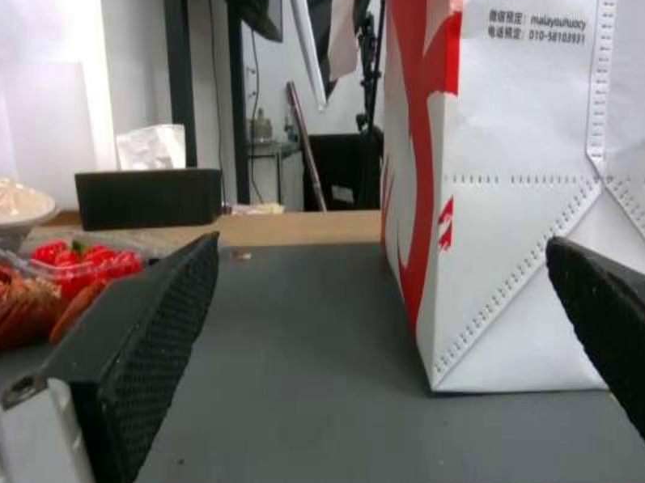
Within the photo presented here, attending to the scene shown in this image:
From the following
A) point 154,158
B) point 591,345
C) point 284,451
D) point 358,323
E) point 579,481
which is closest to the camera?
point 591,345

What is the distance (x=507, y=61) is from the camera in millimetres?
190

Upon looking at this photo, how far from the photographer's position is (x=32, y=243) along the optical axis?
638 mm

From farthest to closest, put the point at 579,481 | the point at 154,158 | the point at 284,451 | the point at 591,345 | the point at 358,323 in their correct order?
the point at 154,158 > the point at 358,323 > the point at 284,451 > the point at 579,481 > the point at 591,345

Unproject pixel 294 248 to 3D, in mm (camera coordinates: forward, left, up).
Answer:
(559, 39, -7)

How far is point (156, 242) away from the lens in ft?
2.088

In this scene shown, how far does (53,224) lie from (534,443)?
2.921 feet

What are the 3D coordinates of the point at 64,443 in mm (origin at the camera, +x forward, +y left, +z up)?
(66, 42, -25)

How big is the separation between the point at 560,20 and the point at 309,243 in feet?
1.373

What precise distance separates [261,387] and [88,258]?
260 millimetres

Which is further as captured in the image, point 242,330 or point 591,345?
point 242,330

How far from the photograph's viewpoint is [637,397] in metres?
0.083

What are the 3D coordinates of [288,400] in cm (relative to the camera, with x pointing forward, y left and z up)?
(24.1, 2.0, -7.2)

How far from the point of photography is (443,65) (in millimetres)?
196

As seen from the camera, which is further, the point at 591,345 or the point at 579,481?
the point at 579,481

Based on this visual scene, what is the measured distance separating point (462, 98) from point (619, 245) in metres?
0.106

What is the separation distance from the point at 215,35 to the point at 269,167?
0.706 meters

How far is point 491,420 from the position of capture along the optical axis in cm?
20.1

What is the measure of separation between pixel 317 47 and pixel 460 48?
3.737 ft

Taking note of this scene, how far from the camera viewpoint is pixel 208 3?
113.0 cm

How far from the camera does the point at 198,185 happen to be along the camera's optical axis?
0.718 meters

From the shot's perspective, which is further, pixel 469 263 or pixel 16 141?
pixel 16 141

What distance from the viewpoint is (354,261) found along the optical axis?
1.577 ft
